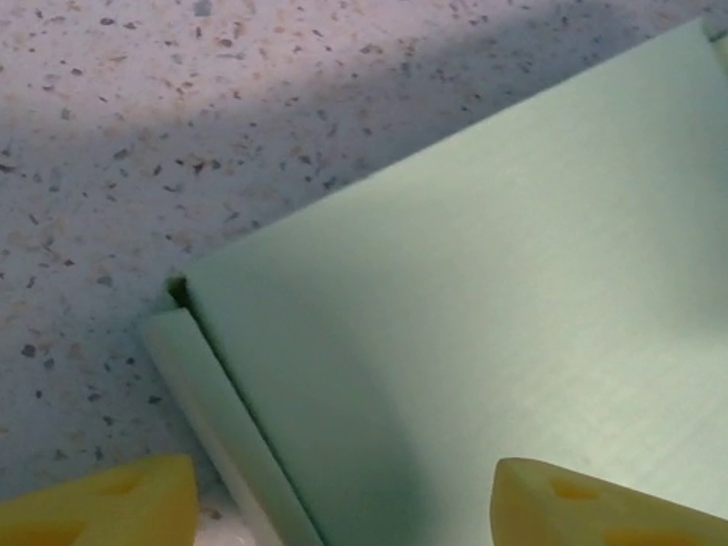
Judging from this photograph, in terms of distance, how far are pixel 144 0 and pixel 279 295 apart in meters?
0.085

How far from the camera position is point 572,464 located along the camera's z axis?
0.387ft

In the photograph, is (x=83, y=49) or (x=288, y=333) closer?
(x=288, y=333)

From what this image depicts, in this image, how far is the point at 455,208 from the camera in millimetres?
116

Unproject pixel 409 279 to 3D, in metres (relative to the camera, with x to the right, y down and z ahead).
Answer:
(0.008, 0.001, 0.110)

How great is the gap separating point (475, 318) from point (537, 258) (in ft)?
0.063

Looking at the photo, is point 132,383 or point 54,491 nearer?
point 54,491

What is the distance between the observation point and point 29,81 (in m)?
0.125

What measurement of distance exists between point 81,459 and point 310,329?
5.8 cm

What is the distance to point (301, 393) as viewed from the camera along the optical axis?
3.87 inches

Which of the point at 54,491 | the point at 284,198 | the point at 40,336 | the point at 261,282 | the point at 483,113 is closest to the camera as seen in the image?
the point at 54,491

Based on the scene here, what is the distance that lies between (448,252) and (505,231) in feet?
0.045

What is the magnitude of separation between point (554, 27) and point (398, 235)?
11.7cm

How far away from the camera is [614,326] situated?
0.417 ft

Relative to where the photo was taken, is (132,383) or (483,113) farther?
(483,113)

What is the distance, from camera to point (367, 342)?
10.5 centimetres

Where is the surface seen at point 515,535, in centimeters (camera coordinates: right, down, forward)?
(2.0, 3.6, 8.5)

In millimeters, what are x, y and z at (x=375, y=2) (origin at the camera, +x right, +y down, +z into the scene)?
(3, -73, 164)

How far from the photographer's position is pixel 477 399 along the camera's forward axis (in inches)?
4.39

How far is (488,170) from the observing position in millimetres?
120

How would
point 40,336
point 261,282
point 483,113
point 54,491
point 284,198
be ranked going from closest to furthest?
point 54,491, point 261,282, point 40,336, point 284,198, point 483,113

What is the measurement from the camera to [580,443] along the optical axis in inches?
4.69

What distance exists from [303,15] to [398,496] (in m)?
0.116
